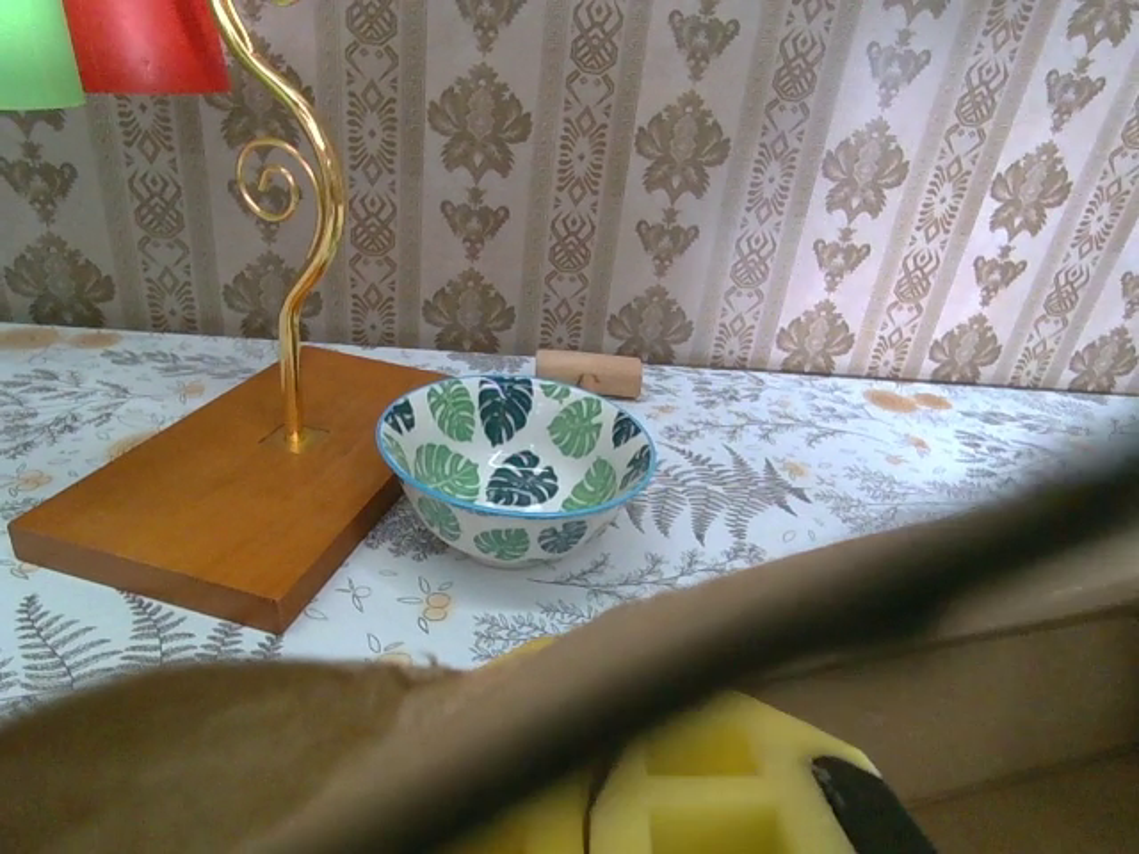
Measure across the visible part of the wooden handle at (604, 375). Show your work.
Real size ≈ 7.1 cm
Endpoints: (537, 369), (641, 379)
Size in pixels = √((641 − 537)² + (379 − 369)²) = 104 px
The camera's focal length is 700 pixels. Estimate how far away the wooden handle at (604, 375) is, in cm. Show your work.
Distance from the camera = focal length × real size ÷ size in pixels = 700 × 7.1 ÷ 104 = 47.8 cm
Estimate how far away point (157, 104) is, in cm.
43.6
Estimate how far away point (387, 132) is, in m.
0.46
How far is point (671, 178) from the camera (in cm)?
49.6
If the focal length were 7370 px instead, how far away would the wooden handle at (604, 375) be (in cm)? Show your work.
Distance from the camera = focal length × real size ÷ size in pixels = 7370 × 7.1 ÷ 104 = 503.1 cm
